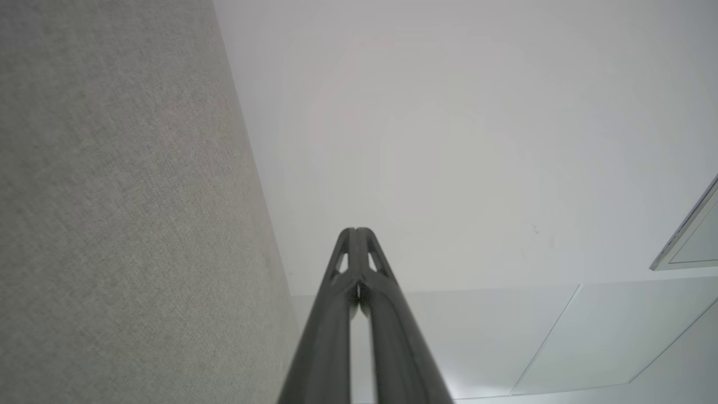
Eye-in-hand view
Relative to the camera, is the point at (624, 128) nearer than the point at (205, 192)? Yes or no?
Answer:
no
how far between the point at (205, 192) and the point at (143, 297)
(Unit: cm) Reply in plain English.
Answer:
The distance from the point at (205, 192) to the point at (143, 297) is 10.5 cm.
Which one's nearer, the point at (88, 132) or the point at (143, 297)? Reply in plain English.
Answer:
Checking the point at (88, 132) against the point at (143, 297), the one with less depth is the point at (88, 132).
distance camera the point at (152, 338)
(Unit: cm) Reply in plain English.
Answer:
The estimated depth of the point at (152, 338) from the camera is 18.0 cm.
